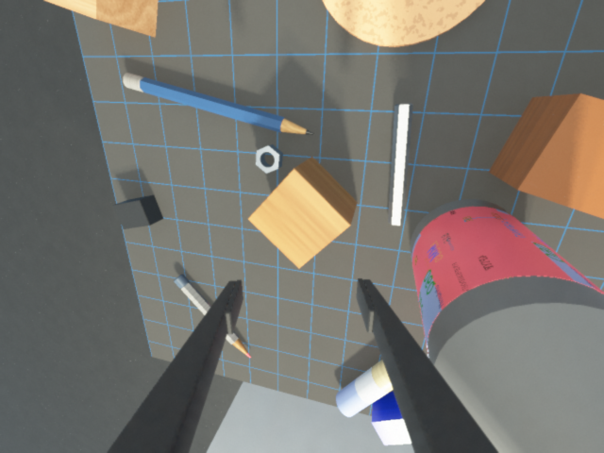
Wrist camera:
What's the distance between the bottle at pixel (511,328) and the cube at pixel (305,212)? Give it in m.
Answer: 0.105
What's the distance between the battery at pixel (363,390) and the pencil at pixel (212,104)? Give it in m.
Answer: 0.242
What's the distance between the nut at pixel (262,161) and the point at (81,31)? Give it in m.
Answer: 0.158
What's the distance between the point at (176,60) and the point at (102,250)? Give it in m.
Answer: 1.328
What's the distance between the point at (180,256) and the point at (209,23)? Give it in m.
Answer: 0.178
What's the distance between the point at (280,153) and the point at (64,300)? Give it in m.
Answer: 1.781
